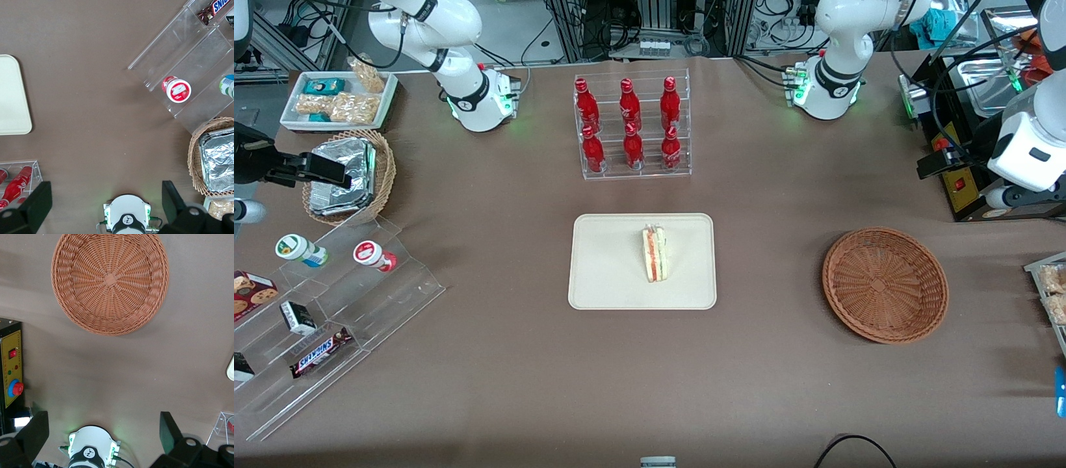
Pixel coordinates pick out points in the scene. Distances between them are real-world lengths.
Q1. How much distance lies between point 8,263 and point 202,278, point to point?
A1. around 53.4 centimetres

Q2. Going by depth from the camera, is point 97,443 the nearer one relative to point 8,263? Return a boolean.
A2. false

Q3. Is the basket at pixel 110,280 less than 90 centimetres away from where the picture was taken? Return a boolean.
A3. true

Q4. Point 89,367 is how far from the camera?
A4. around 63.0 centimetres

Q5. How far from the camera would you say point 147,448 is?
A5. around 73.5 centimetres

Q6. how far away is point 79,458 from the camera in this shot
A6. around 58.8 centimetres

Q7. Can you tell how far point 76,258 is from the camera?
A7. around 50.1 centimetres

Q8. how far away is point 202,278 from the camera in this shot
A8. around 50.0 centimetres

